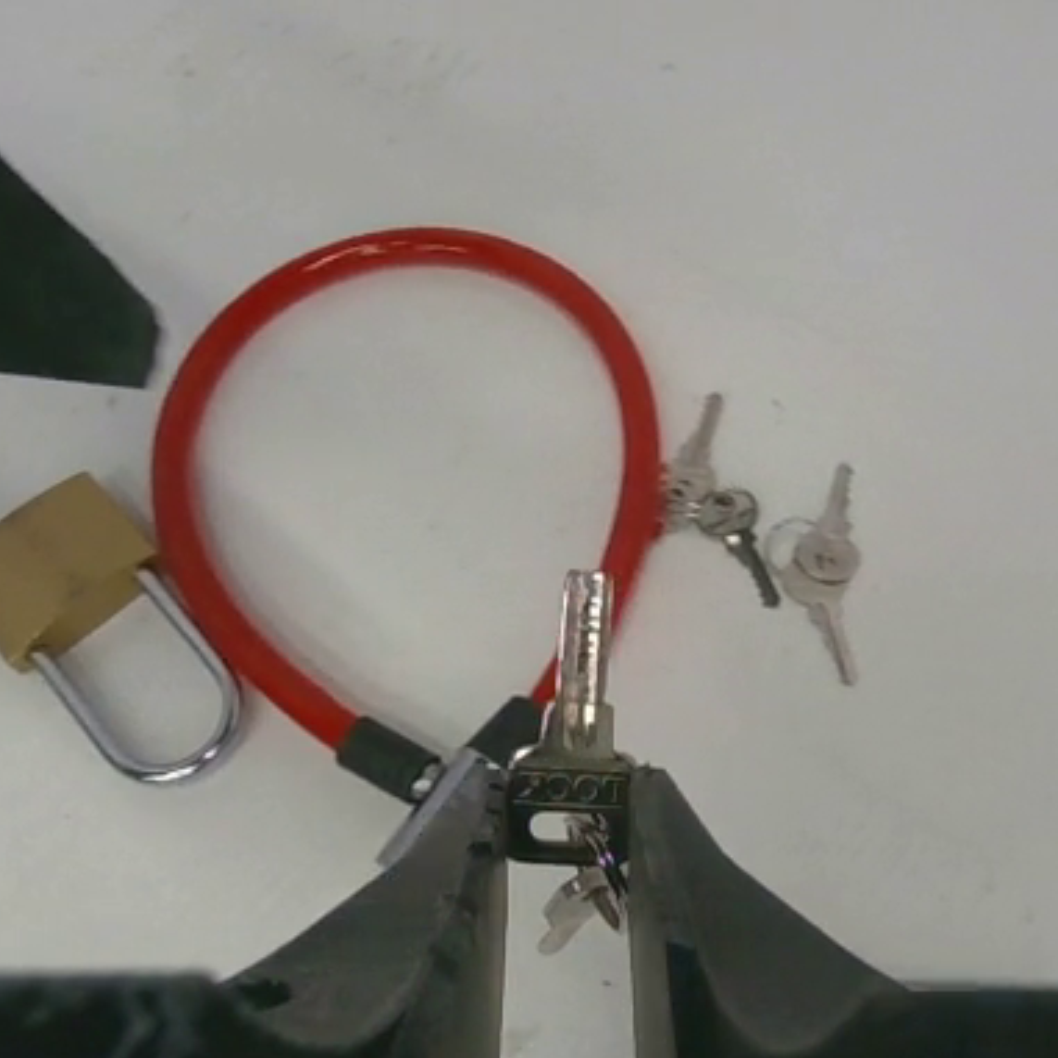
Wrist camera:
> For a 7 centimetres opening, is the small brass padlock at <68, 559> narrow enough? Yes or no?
Yes.
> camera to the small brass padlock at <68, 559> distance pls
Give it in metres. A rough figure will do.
0.34 metres, roughly.
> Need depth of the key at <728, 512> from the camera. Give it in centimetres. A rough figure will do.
The camera is 34 centimetres from the key at <728, 512>.
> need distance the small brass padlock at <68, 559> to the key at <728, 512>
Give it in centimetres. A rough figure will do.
About 21 centimetres, straight-line.
